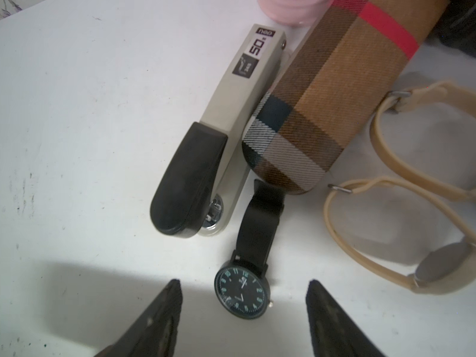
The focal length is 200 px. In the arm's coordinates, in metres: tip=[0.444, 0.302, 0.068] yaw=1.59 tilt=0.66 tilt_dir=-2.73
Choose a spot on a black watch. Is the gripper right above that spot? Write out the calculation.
Black watch: at (242, 293)
Where the gripper would land: (259, 267)
Offset right in the picture ≈ -0.014 m
Offset up in the picture ≈ -0.020 m
Picture right, in the arm's axes = (cos(yaw), sin(yaw)) = (cos(1.59), sin(1.59)) = (-0.019, 1.000)
Picture up, in the arm's axes = (-sin(yaw), cos(yaw)) = (-1.000, -0.019)
Move = offset right × picture right + offset up × picture up = -0.014 × (-0.019, 1.000) + (-0.020) × (-1.000, -0.019) = (0.020, -0.014) m
Goal = tip + move = (0.444, 0.302) + (0.020, -0.014) = (0.464, 0.288) m
Length of the move = √(0.020² + (-0.014)²) = 0.024 m
Lined up (within 0.02 m)? 0.024 ≥ 0.02, so no
